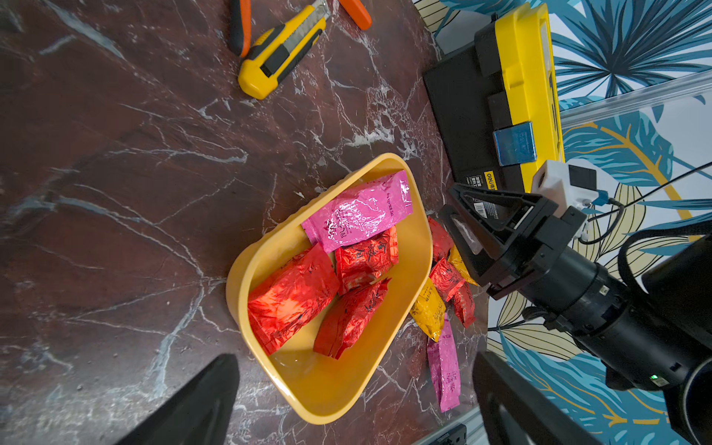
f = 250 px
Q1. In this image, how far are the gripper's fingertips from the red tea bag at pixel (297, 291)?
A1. It measures 0.145 meters.

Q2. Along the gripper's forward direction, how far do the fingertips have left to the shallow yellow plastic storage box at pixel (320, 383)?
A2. Something like 0.085 meters.

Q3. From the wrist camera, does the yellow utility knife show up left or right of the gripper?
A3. Left for the yellow utility knife.

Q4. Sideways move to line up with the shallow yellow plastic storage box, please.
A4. 0.033 meters left, roughly.

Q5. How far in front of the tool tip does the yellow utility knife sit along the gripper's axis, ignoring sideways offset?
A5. 0.226 meters or so.

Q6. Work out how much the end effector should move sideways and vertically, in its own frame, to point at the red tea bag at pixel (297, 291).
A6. Go 0.053 meters left and 0.069 meters down.

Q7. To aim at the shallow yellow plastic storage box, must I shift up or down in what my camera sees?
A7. I'd say down.

